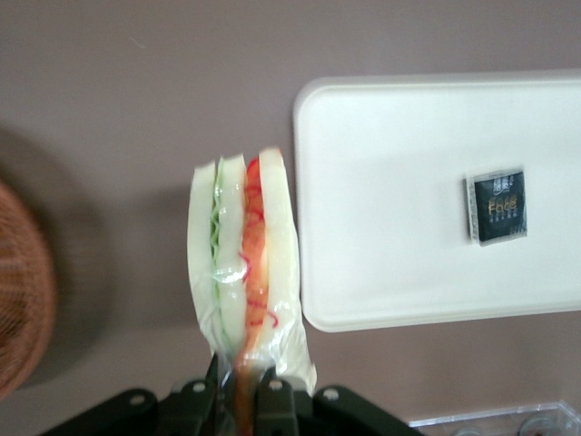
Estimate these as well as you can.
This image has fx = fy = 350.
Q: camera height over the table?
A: It's 36.8 cm up.
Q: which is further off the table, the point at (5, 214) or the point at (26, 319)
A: It's the point at (5, 214).
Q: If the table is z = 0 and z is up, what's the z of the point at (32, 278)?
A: Its height is 5.9 cm.
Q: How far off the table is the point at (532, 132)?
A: Its height is 0.0 cm.
